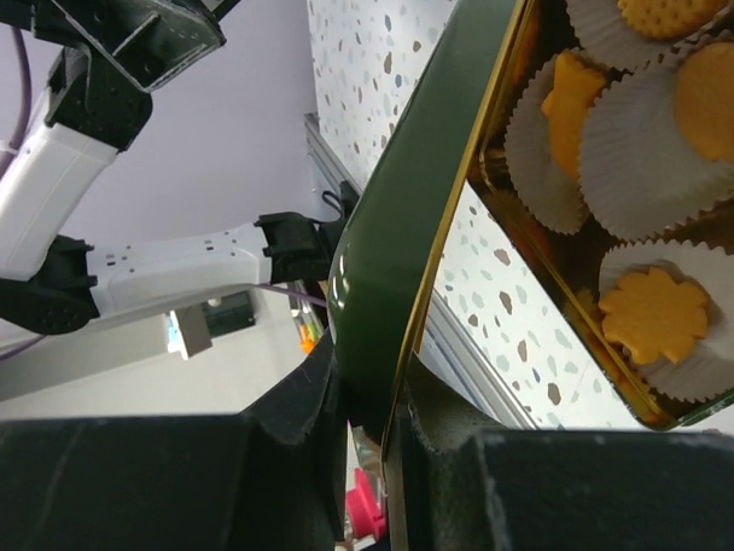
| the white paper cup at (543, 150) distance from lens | 10.0 inches. |
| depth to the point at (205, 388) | 108.2 inches. |
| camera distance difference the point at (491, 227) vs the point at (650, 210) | 6.8 inches. |
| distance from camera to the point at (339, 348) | 4.0 inches. |
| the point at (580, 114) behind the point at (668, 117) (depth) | 1.3 inches. |
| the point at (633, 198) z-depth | 8.0 inches. |
